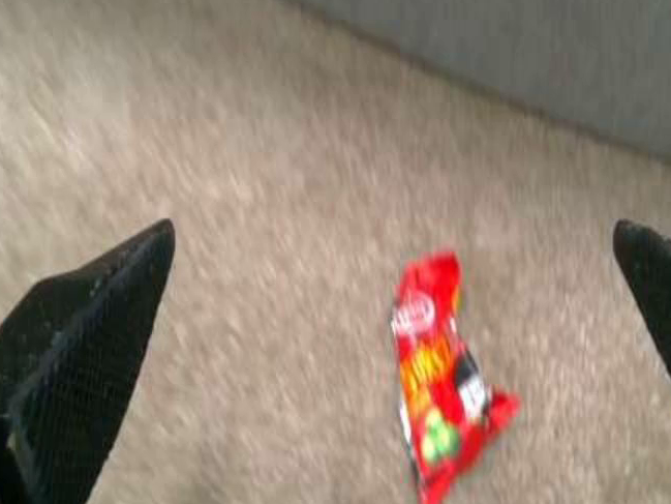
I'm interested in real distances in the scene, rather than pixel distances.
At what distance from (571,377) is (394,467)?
0.099 meters

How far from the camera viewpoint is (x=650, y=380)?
25.6 centimetres

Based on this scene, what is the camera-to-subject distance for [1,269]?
8.69 inches

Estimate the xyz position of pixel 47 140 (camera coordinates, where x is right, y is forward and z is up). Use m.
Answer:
(-0.137, 0.244, 0.040)

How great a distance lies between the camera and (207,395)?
0.217 m

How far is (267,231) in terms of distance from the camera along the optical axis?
0.249m

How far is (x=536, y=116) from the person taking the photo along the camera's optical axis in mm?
309

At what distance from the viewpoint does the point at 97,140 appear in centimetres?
24.9

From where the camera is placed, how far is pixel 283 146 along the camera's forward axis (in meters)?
0.269

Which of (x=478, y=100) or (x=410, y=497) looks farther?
(x=478, y=100)

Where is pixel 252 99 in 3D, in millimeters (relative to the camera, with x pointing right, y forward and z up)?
(-44, 276, 62)

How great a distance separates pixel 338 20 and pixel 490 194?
0.119 m

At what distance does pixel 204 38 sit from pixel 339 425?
6.90 inches

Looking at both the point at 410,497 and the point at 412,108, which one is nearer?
the point at 410,497

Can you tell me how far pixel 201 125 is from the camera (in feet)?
0.866

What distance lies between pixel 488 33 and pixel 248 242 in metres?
0.158

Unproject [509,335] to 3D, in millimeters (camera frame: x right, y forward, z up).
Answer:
(87, 251, -31)

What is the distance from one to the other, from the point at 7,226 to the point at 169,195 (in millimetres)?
68

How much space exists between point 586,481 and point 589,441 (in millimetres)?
15

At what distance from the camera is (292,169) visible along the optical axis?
0.265 meters
